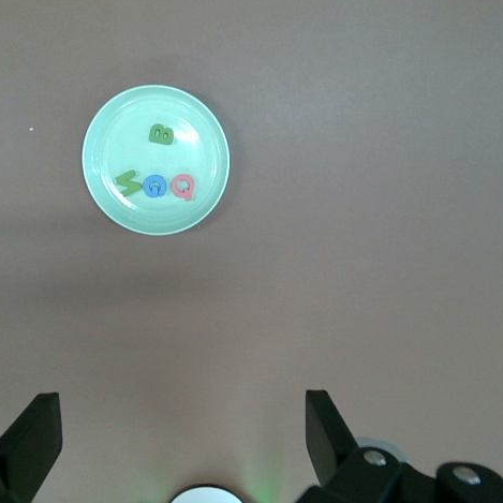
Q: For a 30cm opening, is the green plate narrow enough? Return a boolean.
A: true
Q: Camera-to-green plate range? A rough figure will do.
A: approximately 58cm
